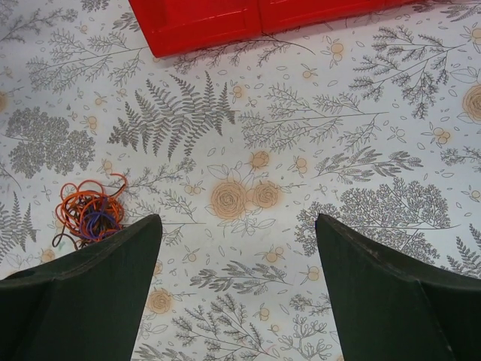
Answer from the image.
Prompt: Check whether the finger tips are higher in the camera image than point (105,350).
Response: Yes

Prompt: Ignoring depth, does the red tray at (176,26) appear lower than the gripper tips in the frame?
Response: No

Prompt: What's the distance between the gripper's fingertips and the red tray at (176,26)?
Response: Roughly 24.1 cm

